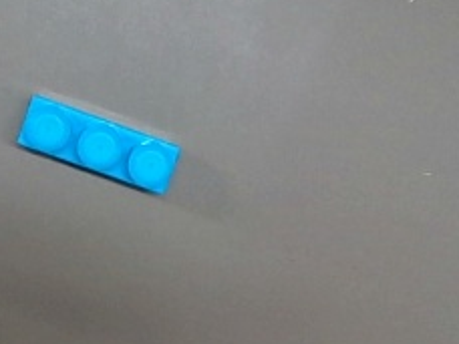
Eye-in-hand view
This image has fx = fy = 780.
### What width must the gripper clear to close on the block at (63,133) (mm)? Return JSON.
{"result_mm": 31}

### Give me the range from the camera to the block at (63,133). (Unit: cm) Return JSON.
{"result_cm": 45.7}

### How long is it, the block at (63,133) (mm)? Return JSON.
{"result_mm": 93}

